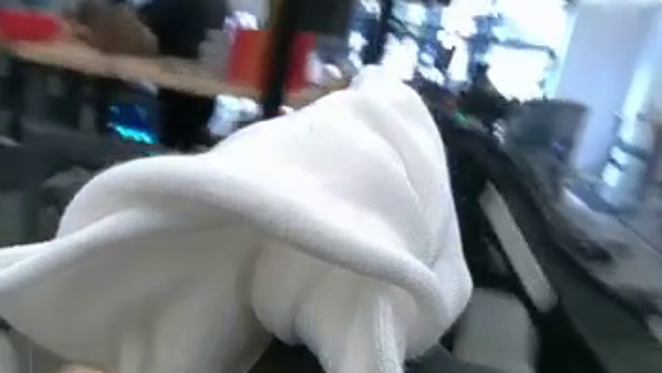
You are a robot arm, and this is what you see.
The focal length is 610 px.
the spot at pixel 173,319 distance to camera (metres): 0.1
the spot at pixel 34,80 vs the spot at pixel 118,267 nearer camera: spot at pixel 118,267
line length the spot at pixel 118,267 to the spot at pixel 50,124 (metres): 2.6
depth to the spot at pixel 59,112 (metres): 2.5
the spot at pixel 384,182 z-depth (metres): 0.1
